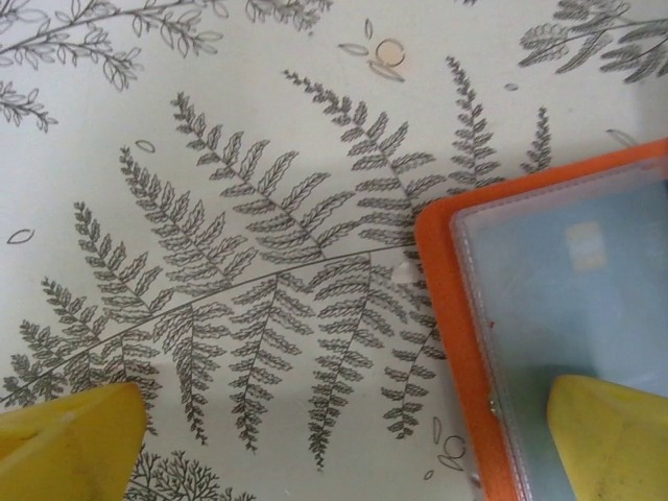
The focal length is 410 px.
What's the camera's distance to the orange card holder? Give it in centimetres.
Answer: roughly 10.1 cm
